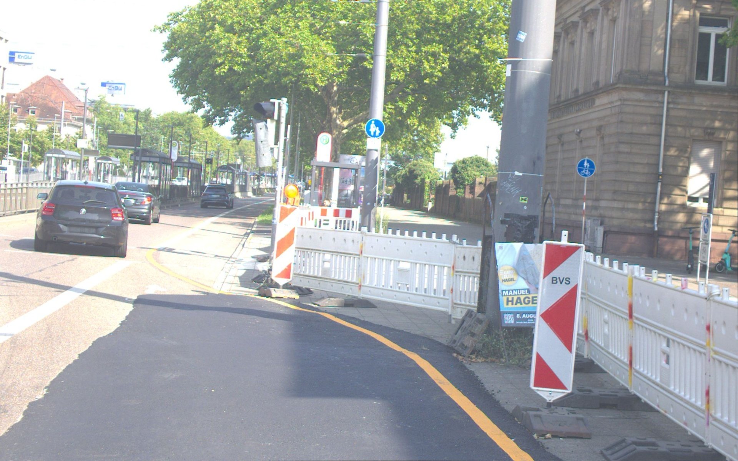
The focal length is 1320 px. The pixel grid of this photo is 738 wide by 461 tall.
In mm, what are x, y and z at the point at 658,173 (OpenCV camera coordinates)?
(9124, -1611, 41198)

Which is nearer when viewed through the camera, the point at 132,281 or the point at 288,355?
the point at 288,355

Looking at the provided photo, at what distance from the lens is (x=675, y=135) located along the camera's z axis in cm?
4112

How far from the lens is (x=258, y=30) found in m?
55.7

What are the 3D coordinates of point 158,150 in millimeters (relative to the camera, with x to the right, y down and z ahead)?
(-12086, -4341, 76360)

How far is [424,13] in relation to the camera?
53.9 metres

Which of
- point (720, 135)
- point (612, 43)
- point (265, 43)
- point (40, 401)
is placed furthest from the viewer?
point (265, 43)

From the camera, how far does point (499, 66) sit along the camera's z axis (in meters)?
61.4

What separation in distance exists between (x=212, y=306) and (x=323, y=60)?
36788mm

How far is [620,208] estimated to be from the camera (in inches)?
1643

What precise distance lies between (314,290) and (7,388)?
10.1 meters

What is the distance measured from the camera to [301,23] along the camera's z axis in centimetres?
5742

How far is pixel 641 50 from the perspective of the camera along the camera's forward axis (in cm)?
4113

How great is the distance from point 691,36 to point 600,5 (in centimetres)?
726

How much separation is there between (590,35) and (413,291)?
33276 millimetres

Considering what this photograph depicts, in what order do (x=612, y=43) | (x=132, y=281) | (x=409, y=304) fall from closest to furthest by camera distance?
(x=409, y=304) → (x=132, y=281) → (x=612, y=43)

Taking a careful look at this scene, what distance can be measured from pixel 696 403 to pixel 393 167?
30801 mm

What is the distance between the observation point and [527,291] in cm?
1269

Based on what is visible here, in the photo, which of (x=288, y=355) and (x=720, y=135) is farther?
(x=720, y=135)

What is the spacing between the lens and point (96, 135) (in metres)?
50.4

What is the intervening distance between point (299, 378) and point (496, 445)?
270cm

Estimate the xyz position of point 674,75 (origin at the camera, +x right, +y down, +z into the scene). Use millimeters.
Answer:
(9618, -4654, 41159)

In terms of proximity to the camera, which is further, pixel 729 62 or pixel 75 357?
pixel 729 62
